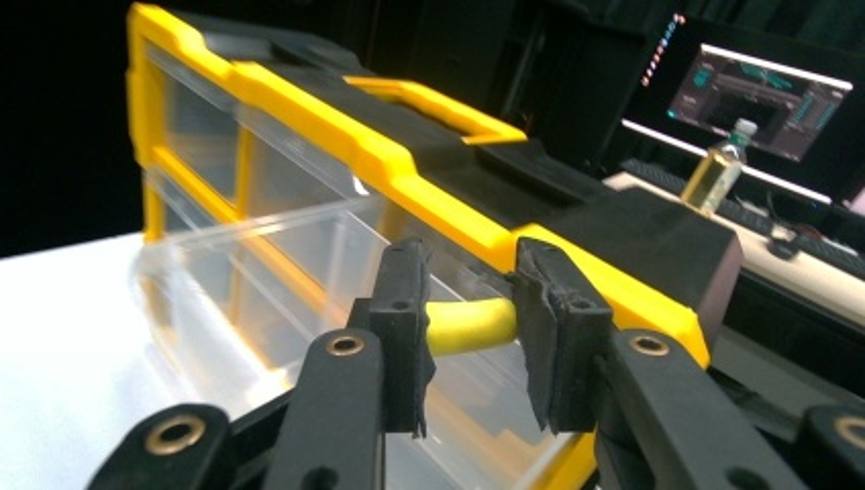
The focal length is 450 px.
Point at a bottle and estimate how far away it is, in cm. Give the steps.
Pixel: (715, 170)
Endpoints: (706, 154), (738, 175)
Size in the image = √((738 - 706)² + (175 - 154)²) = 38 px
Actual size ≈ 9.1 cm
Depth = focal length · actual size / size in the image = 450 · 9.1 / 38 = 107.8 cm
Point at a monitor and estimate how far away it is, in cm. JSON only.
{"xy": [759, 96], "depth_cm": 122.1}
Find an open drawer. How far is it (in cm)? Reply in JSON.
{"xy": [307, 266], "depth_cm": 18.3}
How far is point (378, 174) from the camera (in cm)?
19.1
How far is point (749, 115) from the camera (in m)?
1.244
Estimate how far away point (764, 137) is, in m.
1.235
